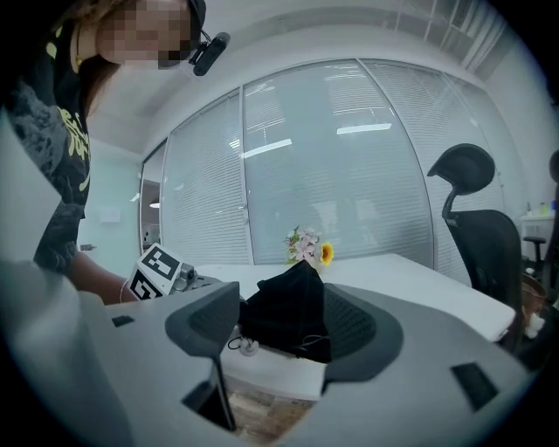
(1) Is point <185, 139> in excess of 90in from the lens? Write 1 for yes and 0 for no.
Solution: 0
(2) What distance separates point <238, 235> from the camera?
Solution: 82.4cm.
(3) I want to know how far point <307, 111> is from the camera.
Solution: 72.5cm.
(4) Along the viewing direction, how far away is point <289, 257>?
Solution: 49.8cm.
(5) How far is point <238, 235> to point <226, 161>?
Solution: 55.5cm.
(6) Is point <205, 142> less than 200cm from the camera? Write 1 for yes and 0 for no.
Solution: 1
